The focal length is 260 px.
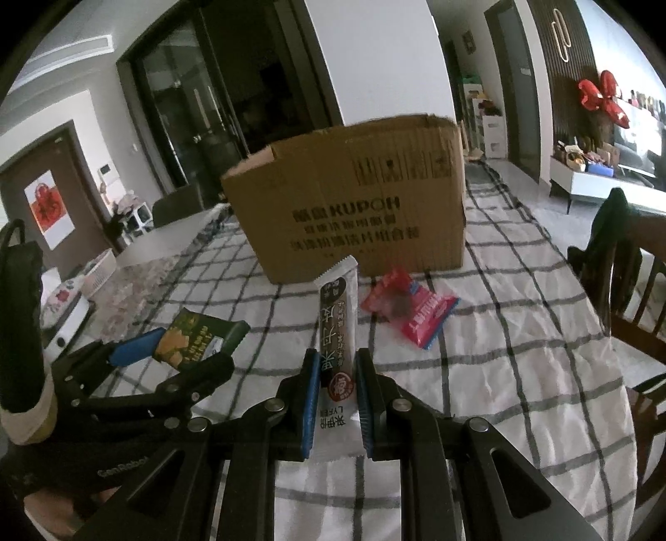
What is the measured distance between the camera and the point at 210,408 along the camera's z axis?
200 millimetres

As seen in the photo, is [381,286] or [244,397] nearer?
[244,397]

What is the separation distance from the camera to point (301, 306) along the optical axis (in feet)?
0.914

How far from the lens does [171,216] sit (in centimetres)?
88.0

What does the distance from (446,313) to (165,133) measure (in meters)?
2.211

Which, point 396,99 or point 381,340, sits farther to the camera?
point 396,99

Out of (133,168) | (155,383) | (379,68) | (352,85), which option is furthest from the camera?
(133,168)

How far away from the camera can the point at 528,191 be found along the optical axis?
1776 mm

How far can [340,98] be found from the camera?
1063mm

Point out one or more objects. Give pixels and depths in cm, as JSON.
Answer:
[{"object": "open cardboard box", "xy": [354, 217], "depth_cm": 23.4}, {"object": "red snack packet", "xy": [410, 310], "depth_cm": 21.1}, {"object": "long black-and-white snack stick packet", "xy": [335, 329], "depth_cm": 12.6}]

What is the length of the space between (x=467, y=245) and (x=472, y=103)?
3.707m

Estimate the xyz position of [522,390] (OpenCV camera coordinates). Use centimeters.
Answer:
(13.6, 7.6, 14.1)

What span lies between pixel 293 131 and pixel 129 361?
1.816 m

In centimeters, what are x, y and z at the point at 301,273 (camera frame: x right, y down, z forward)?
(-4.2, -1.6, 29.8)

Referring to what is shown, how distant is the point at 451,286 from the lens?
0.241 m

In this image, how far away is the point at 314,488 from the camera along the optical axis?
132 millimetres

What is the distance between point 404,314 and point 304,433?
165mm

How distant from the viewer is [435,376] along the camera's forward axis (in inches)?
6.97
